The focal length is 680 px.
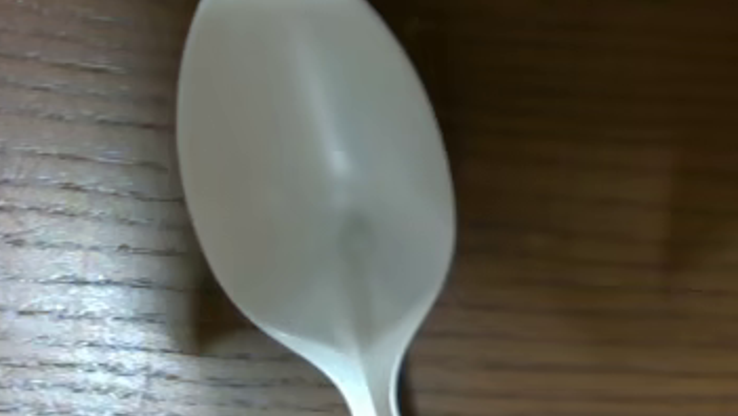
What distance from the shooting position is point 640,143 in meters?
0.112

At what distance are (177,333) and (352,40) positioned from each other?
0.193 ft

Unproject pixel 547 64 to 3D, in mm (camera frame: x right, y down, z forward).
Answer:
(28, -23, 108)

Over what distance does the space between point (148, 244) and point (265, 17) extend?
1.70 inches

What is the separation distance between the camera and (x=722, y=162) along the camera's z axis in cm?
11.4

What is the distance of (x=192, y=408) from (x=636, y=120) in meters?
0.092

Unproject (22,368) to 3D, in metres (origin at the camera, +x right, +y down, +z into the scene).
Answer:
(-0.060, 0.028, 0.119)

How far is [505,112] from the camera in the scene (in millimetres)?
110

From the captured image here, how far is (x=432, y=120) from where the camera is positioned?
0.101 m

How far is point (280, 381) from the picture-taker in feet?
0.399

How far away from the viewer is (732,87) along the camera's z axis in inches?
4.34

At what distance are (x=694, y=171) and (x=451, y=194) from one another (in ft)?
0.144

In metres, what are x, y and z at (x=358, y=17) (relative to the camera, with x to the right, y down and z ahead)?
(-0.001, -0.026, 0.095)

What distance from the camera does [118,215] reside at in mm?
112

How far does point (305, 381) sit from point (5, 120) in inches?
2.53

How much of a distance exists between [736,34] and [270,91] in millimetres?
74

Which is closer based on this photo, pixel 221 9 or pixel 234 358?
pixel 221 9

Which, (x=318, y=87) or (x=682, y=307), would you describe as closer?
(x=318, y=87)

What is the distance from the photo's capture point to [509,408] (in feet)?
0.413

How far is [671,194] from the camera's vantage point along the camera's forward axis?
115mm
